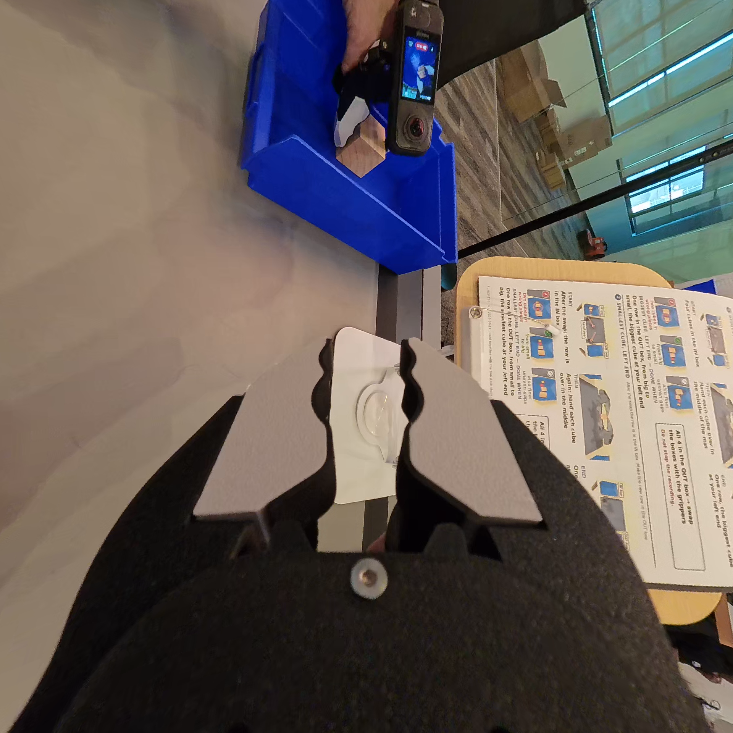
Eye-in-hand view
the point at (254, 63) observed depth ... 13 inches.
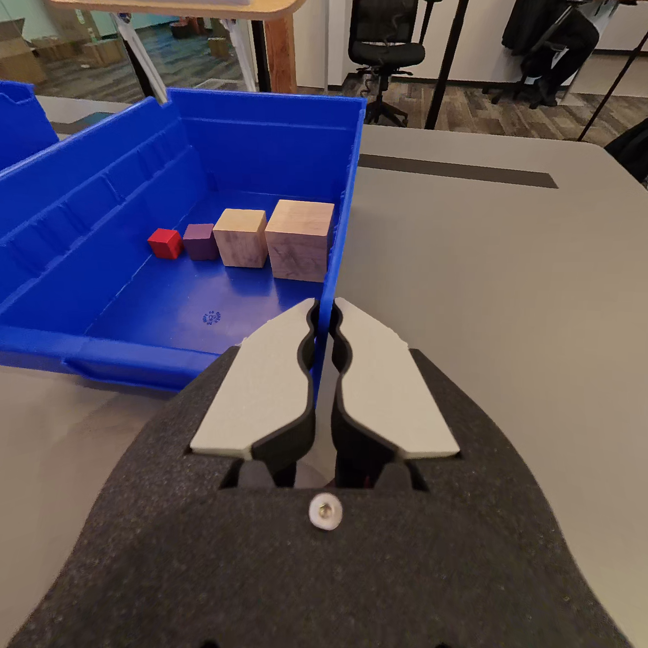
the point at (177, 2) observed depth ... 11 inches.
